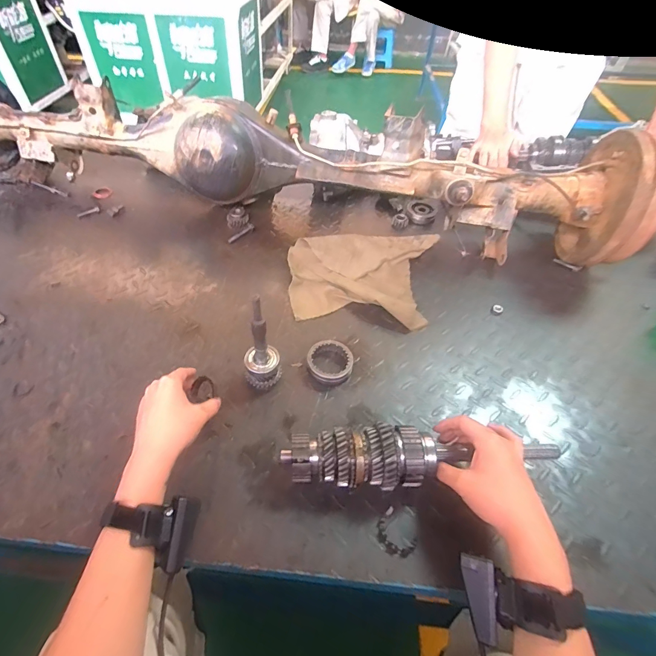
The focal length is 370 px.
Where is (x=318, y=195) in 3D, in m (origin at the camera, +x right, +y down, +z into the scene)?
(-0.027, -0.337, 0.914)

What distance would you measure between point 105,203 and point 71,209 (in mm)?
79

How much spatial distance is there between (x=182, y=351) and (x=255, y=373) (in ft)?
0.459

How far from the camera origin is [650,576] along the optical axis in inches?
17.99

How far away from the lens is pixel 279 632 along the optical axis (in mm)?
771

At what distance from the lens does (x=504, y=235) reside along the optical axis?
2.523 feet

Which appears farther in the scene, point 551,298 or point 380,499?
point 551,298

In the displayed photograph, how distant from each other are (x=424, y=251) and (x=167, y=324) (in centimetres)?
54.0

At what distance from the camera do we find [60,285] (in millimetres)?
663

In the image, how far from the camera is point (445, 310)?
0.694 m

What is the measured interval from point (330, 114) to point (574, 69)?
2.446 ft

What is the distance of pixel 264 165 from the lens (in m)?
0.743

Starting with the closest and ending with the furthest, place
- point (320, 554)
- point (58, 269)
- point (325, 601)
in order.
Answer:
point (320, 554) < point (58, 269) < point (325, 601)

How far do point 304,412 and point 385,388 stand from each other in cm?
13.1

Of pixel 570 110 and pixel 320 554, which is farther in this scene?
pixel 570 110

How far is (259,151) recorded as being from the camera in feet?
2.384

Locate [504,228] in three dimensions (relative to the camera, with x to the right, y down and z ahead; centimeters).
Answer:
(34.3, -20.0, 75.2)

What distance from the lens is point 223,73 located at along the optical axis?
2257 mm

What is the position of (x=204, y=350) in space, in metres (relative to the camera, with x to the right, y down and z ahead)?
(-0.204, 0.035, 0.585)

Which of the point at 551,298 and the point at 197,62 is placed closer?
the point at 551,298

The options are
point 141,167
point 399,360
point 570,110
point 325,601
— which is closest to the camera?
point 399,360

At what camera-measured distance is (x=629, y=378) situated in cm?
64.1

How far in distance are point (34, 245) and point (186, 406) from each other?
0.623 metres
